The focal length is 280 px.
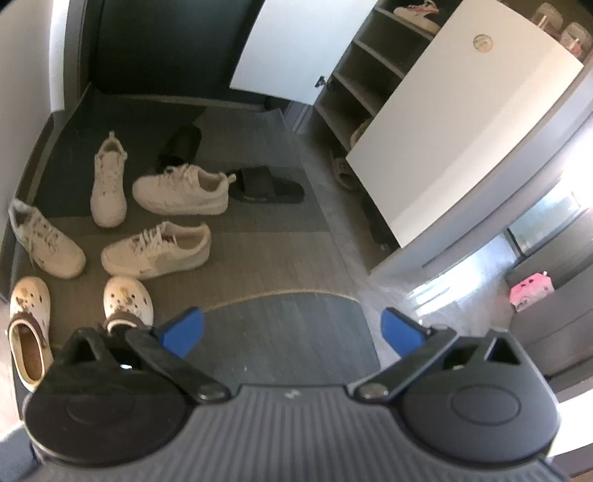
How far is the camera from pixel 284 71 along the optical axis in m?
0.926

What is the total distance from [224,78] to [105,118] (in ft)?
1.820

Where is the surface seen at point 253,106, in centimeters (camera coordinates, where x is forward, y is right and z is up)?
(120.8, -20.2, 67.9)

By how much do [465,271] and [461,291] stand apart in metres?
0.173

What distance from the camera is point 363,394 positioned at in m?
0.059

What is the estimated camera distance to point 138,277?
0.562 m

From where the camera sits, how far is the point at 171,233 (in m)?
0.590

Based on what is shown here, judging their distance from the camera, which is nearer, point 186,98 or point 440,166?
point 440,166

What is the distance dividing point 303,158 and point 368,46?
1.835 ft

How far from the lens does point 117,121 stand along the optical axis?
0.807 m

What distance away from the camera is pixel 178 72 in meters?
0.932

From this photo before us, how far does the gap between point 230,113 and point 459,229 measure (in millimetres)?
1042

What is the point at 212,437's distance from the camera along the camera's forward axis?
44 millimetres

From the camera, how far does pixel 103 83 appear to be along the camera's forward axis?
80.4 cm

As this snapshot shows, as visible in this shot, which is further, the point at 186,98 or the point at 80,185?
the point at 186,98

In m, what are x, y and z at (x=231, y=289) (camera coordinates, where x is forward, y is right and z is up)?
(0.688, -0.163, -0.110)

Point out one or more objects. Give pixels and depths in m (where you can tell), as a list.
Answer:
- open shoe cabinet (356, 85): 0.944 m
- pink box (530, 293)

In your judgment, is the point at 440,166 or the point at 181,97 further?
the point at 181,97
